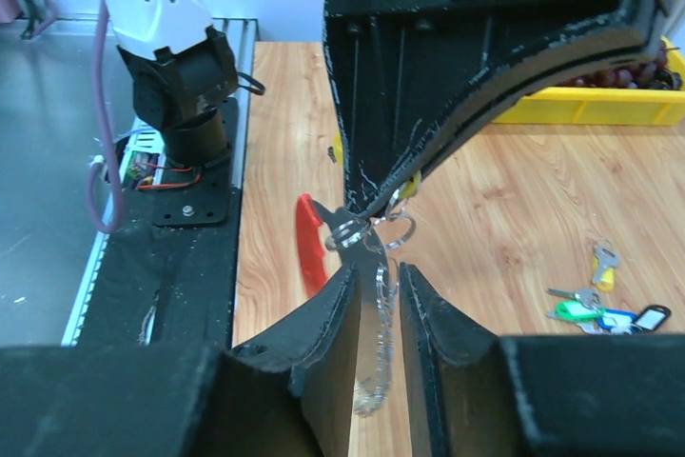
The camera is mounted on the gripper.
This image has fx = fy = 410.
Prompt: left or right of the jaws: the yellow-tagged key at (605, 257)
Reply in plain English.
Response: The yellow-tagged key at (605, 257) lies to the gripper's right.

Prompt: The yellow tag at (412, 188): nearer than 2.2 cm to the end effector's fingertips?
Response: no

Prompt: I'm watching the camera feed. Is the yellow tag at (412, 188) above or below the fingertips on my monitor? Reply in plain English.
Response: The yellow tag at (412, 188) appears above the fingertips in the picture.

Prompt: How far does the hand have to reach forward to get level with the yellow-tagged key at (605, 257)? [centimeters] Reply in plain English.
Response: Measured along the approach axis, the fingertips are short of the yellow-tagged key at (605, 257) by 17.0 cm.

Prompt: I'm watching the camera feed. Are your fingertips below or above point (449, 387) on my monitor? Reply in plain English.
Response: In the shot, the fingertips are above point (449, 387).

